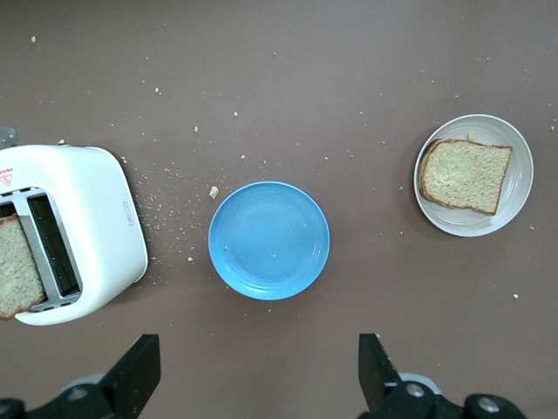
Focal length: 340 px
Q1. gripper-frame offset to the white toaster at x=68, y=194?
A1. 9.6in to the left, 2.5in up, 9.5in forward.

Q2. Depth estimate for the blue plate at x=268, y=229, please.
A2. 22.3in.

